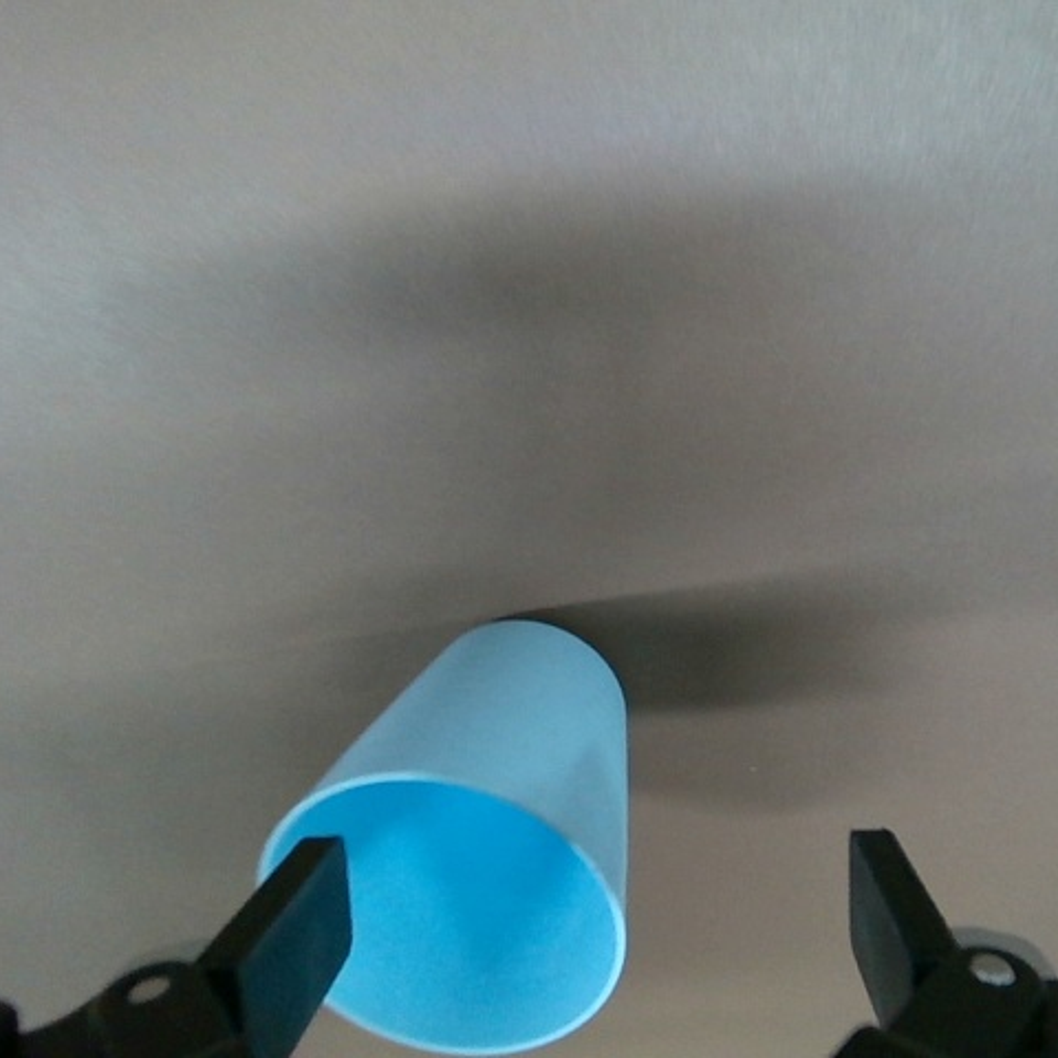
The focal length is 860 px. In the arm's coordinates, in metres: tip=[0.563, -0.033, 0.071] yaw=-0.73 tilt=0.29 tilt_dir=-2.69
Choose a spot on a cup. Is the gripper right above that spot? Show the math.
Cup: at (474, 882)
Spot straight below the gripper: (602, 840)
Error right in the picture ≈ -0.042 m
Error up in the picture ≈ -0.054 m
Picture right, in the arm's axes = (cos(yaw), sin(yaw)) = (cos(-0.73), sin(-0.73)) = (0.745, -0.667)
Picture up, in the arm's axes = (-sin(yaw), cos(yaw)) = (0.667, 0.745)
Move = error right * picture right + error up * picture up = -0.042 * (0.745, -0.667) + (-0.054) * (0.667, 0.745) = (-0.067, -0.012) m
Target = tip + move = (0.563, -0.033) + (-0.067, -0.012) = (0.496, -0.045) m
Distance to move = sqrt((-0.067)^2 + (-0.012)^2) = 0.068 m
Lined up (within 0.02 m)? 0.068 >= 0.02, so no
